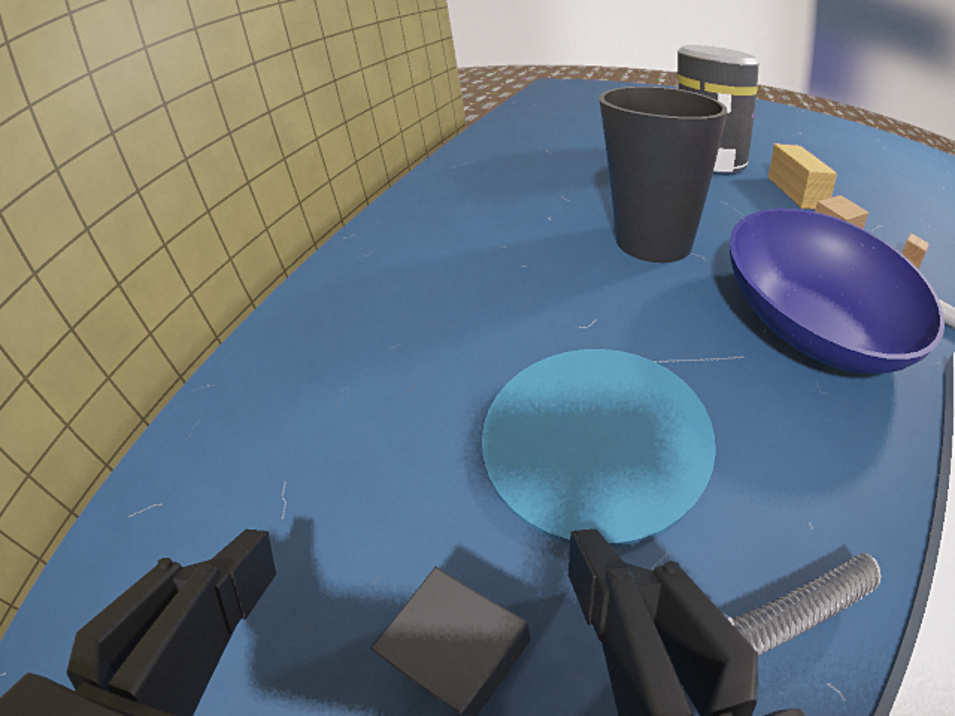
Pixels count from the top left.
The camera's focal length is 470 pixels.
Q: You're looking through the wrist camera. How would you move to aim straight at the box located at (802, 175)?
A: right 0.289 meters, up 0.200 meters
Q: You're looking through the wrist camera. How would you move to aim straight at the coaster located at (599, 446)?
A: right 0.071 meters, up 0.027 meters
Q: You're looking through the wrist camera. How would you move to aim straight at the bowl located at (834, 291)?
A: right 0.245 meters, up 0.099 meters
